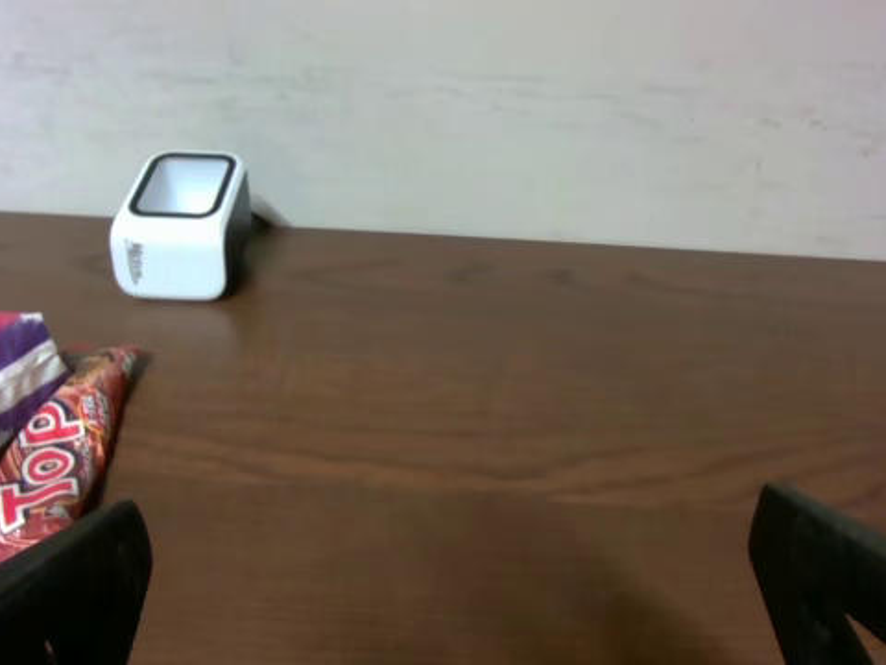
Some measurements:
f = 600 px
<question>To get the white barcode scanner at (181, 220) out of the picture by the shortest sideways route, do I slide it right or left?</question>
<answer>left</answer>
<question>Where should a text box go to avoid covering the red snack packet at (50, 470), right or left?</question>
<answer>right</answer>
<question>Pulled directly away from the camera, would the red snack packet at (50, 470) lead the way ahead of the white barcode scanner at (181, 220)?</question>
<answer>no</answer>
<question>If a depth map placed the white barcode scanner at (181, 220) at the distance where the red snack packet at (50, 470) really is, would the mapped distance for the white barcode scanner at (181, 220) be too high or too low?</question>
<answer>too low</answer>
